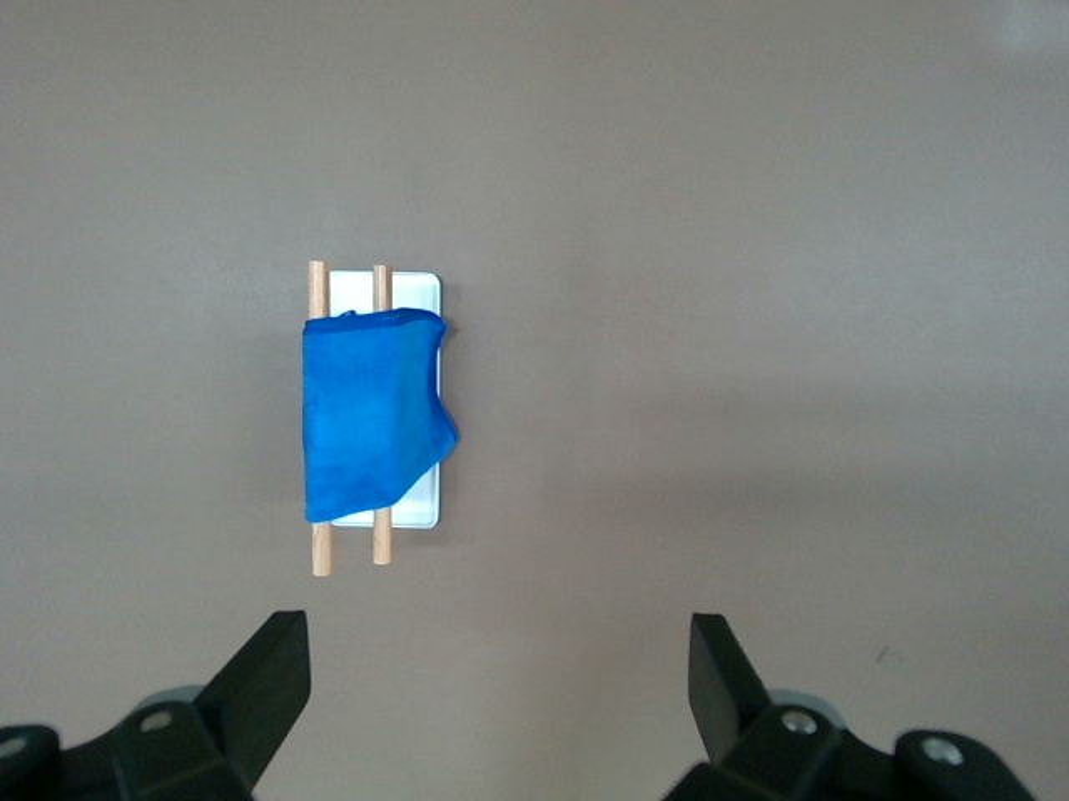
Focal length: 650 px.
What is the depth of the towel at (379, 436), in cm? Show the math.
Physical span ≈ 15.1 cm
Edge pixels: (374, 315), (382, 507)
Span in pixels = √((382 − 374)² + (507 − 315)²) = 192 px
Depth = focal length × physical span ÷ span in pixels = 650 × 15.1 ÷ 192 = 51.1 cm
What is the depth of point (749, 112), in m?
0.593
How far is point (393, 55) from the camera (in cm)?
58.7
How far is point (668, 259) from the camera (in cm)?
60.7
